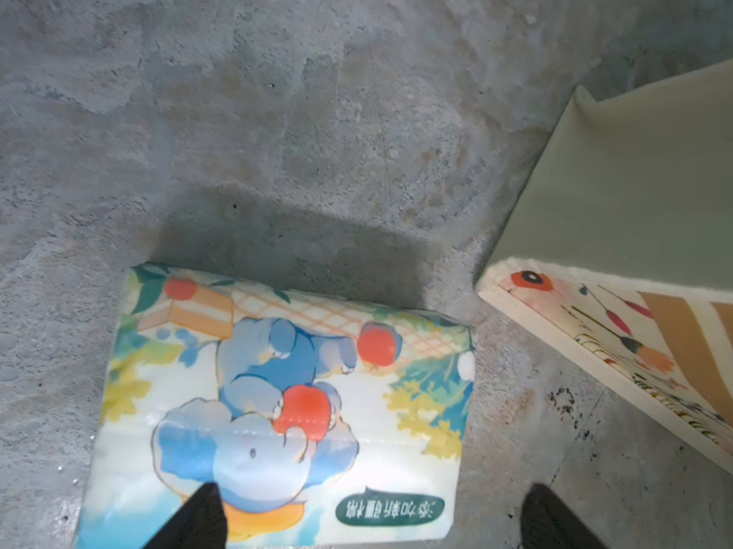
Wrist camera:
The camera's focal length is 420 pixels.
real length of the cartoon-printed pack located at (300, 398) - 13 centimeters
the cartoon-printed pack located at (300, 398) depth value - 15 centimeters
